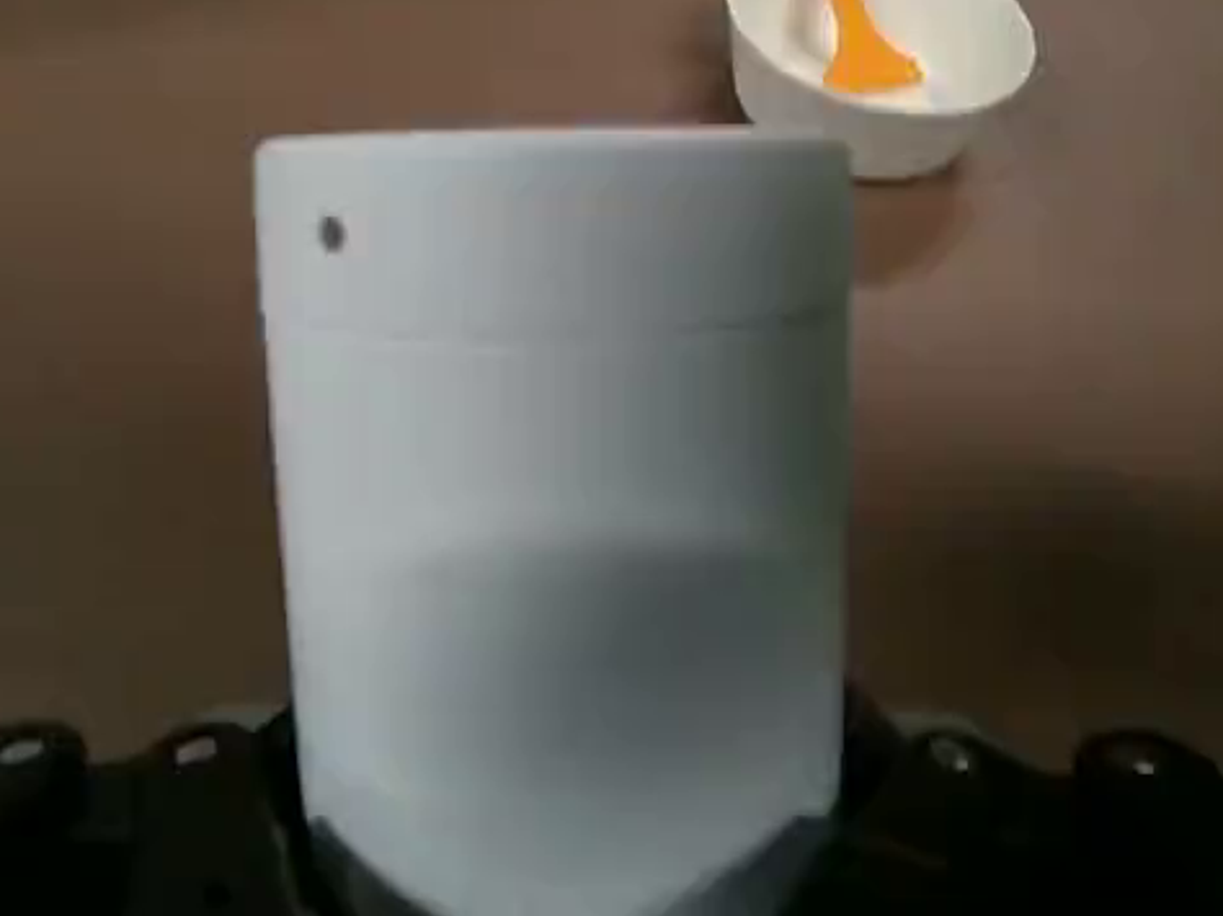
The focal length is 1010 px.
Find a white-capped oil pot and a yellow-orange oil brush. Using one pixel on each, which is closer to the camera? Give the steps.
White-capped oil pot: pixel (556, 455), depth ≈ 8.1 cm
Yellow-orange oil brush: pixel (860, 32), depth ≈ 39.6 cm
Depths: 8.1 < 39.6
Closer: white-capped oil pot
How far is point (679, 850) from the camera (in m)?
0.092
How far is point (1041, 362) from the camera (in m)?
0.341
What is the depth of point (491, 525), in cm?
8.3
